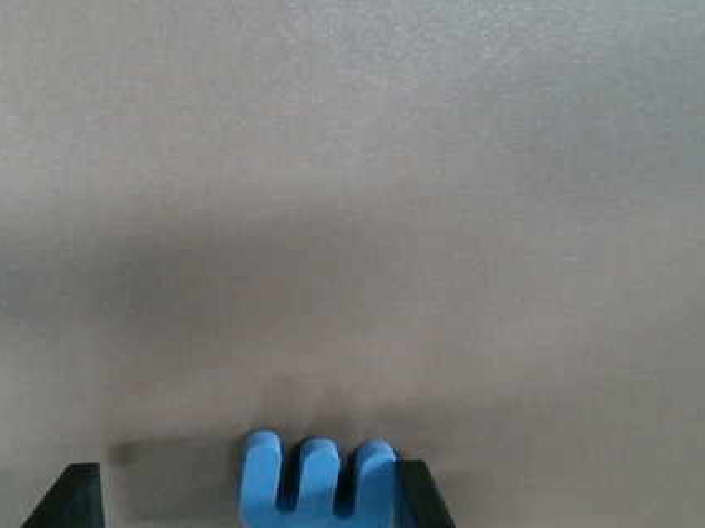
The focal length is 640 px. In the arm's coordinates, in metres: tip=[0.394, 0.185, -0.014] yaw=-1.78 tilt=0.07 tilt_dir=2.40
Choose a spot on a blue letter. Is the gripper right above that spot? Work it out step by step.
Blue letter: at (317, 488)
Going straight down, the gripper lands at: (246, 485)
Gap right in the picture ≈ 0.018 m
Gap up in the picture ≈ 0.007 m
Picture right, in the arm's axes = (cos(yaw), sin(yaw)) = (cos(-1.78), sin(-1.78)) = (-0.208, -0.978)
Picture up, in the arm's axes = (-sin(yaw), cos(yaw)) = (0.978, -0.208)
Move = gap right · picture right + gap up · picture up = 0.018 · (-0.208, -0.978) + 0.007 · (0.978, -0.208) = (0.003, -0.019) m
New position = tip + move = (0.394, 0.185) + (0.003, -0.019) = (0.397, 0.166) m
Distance to move = √(0.003² + (-0.019)²) = 0.019 m
Lined up (within 0.02 m)? 0.019 < 0.02, so yes
